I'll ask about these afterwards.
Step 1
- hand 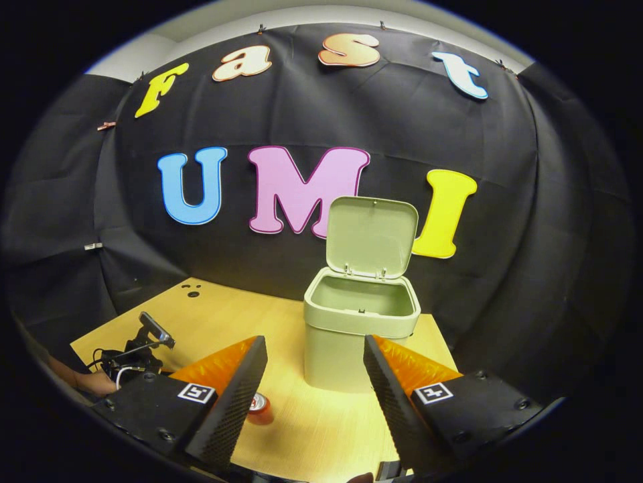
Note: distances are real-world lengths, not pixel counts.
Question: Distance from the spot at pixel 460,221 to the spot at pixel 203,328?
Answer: Approx. 0.893 m

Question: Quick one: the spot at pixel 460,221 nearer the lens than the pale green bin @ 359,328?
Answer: No

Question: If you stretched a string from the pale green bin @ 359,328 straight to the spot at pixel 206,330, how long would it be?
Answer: Approx. 0.525 m

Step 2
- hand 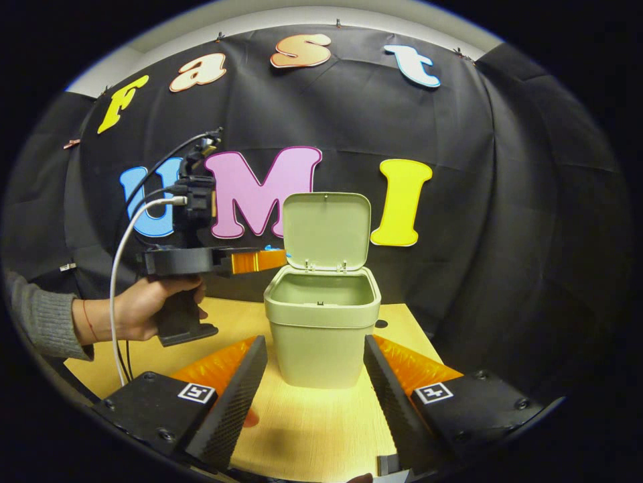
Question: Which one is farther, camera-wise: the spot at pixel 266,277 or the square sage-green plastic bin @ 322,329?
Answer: The spot at pixel 266,277

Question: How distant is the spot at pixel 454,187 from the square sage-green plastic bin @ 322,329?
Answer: Approx. 0.629 m

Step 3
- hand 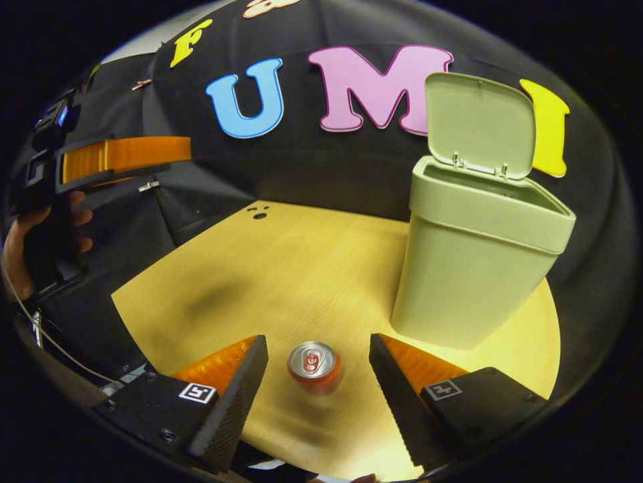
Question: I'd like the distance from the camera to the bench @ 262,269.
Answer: Approx. 0.502 m

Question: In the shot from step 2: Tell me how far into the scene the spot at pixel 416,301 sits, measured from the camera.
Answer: Approx. 0.801 m

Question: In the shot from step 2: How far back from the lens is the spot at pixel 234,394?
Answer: Approx. 0.067 m

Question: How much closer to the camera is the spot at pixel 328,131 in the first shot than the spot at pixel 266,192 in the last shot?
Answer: 0.295 m

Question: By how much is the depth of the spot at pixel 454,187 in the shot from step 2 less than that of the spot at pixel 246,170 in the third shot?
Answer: 0.157 m

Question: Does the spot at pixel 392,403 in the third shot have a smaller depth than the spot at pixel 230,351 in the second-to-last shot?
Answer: Yes

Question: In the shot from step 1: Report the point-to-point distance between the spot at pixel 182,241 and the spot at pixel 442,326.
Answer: Approx. 1.142 m

